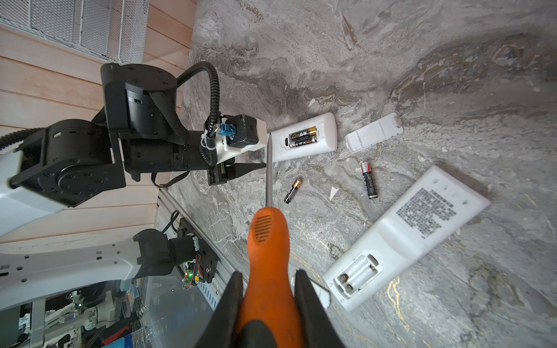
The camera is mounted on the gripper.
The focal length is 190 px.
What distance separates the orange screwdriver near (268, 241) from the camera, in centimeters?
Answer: 8.6 centimeters
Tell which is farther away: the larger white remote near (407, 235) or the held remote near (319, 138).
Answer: The held remote
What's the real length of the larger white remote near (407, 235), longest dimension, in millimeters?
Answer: 174 millimeters
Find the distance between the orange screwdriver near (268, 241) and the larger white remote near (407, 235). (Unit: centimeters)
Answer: 18.2 centimeters
